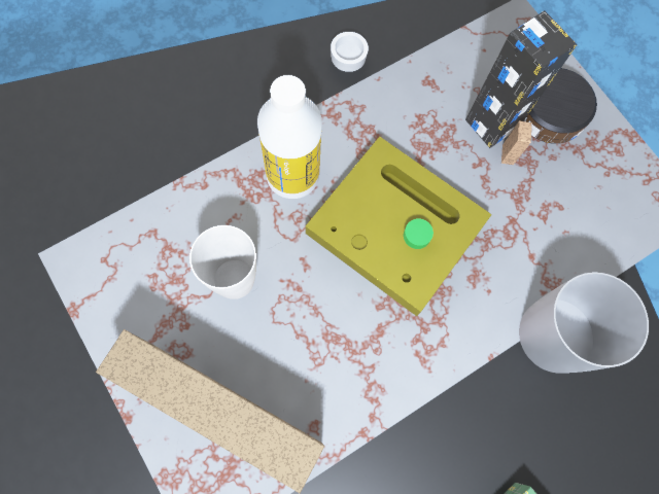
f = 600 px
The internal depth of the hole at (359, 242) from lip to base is 5 mm.
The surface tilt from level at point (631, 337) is 89°.
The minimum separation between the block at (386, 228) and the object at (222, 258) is 67 mm.
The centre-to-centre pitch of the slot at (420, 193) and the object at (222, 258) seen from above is 221 mm.
